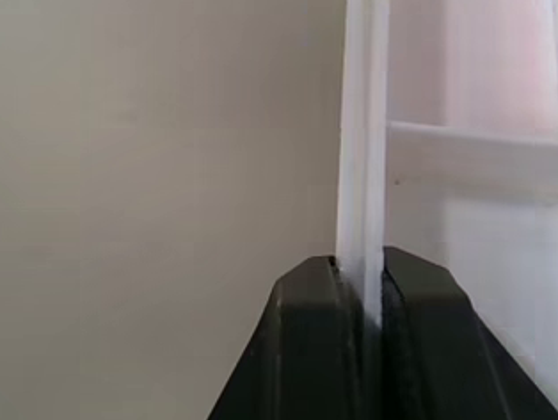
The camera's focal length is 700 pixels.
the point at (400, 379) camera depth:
7.0 cm
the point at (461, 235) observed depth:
11.0 cm
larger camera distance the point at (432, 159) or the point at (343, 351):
the point at (432, 159)
